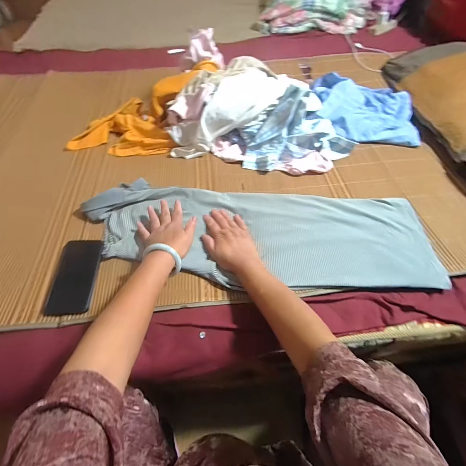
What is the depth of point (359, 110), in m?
0.785
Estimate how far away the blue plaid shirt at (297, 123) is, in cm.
69.3
